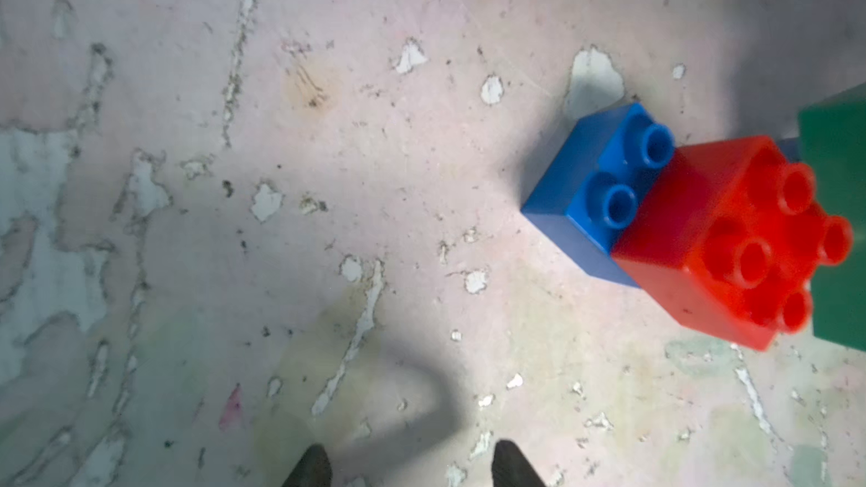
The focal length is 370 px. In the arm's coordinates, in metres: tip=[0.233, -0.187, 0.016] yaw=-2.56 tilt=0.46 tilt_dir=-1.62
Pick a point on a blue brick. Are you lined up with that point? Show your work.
Blue brick: at (616, 153)
Where the gripper would land: (405, 435)
Gap right in the image ≈ 0.046 m
Gap up in the image ≈ 0.069 m
Image right, in the arm's axes = (cos(yaw), sin(yaw)) = (cos(-2.56), sin(-2.56)) = (-0.836, -0.549)
Image up, in the arm's axes = (-sin(yaw), cos(yaw)) = (0.549, -0.836)
Move = gap right × image right + gap up × image up = 0.046 × (-0.836, -0.549) + 0.069 × (0.549, -0.836) = (-0.001, -0.083) m
Goal = tip + move = (0.233, -0.187) + (-0.001, -0.083) = (0.232, -0.270) m
Length of the move = √((-0.001)² + (-0.083)²) = 0.083 m
Lined up (within 0.02 m)? 0.083 ≥ 0.02, so no
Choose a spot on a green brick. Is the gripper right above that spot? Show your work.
Green brick: at (844, 316)
Where the gripper would land: (405, 435)
Gap right in the image ≈ 0.123 m
Gap up in the image ≈ 0.028 m
Image right, in the arm's axes = (cos(yaw), sin(yaw)) = (cos(-2.56), sin(-2.56)) = (-0.836, -0.549)
Image up, in the arm's axes = (-sin(yaw), cos(yaw)) = (0.549, -0.836)
Move = gap right × image right + gap up × image up = 0.123 × (-0.836, -0.549) + 0.028 × (0.549, -0.836) = (-0.087, -0.091) m
Goal = tip + move = (0.233, -0.187) + (-0.087, -0.091) = (0.146, -0.278) m
Length of the move = √((-0.087)² + (-0.091)²) = 0.126 m
Lined up (within 0.02 m)? 0.126 ≥ 0.02, so no
